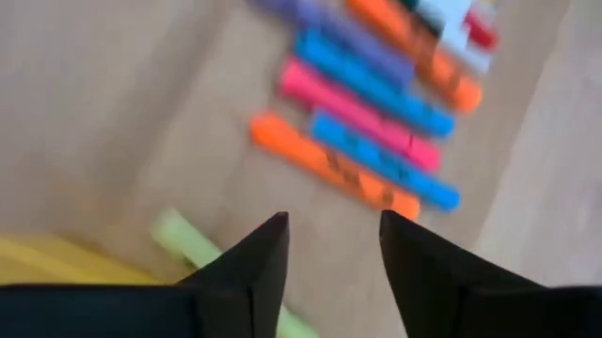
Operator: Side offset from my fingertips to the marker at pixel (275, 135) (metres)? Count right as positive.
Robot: -0.026
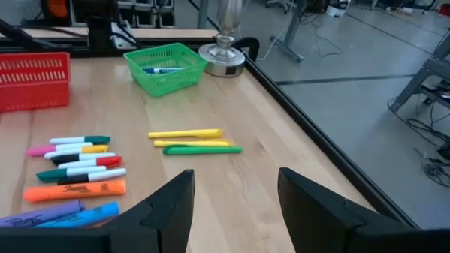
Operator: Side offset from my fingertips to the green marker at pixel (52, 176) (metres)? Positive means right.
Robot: -0.225
